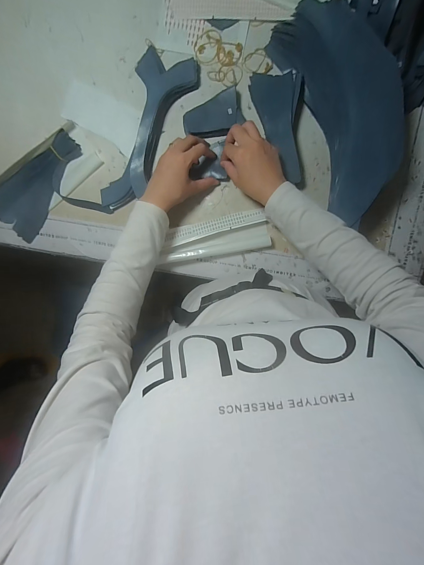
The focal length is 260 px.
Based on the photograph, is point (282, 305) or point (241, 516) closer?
point (241, 516)

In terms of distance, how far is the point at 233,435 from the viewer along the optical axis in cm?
15.3

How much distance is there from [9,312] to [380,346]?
225.2 cm

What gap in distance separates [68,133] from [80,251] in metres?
0.205

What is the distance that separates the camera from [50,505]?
157 millimetres

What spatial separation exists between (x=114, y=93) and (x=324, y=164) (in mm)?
383

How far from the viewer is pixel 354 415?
15.1cm

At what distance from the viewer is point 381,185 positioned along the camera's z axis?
35.5 cm

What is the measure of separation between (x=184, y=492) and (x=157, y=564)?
27 millimetres

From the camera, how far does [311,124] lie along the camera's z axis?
0.432 m

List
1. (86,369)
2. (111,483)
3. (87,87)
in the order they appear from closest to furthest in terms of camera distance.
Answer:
(111,483) < (86,369) < (87,87)

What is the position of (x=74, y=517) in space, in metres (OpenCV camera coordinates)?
(-0.075, 0.128, 0.148)

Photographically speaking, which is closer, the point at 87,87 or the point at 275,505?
the point at 275,505

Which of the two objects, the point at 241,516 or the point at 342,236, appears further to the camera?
the point at 342,236

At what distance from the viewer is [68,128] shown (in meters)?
0.447

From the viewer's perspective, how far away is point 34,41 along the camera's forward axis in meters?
0.437

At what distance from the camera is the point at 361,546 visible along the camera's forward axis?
0.111 metres

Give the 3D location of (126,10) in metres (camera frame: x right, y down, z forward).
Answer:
(-0.142, -0.456, 0.424)

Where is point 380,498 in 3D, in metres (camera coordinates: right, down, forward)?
(0.077, 0.098, 0.121)

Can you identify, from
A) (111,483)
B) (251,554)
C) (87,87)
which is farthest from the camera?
(87,87)

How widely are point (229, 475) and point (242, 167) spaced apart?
35.2 centimetres

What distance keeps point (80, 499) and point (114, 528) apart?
0.101ft

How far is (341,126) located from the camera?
1.231 feet
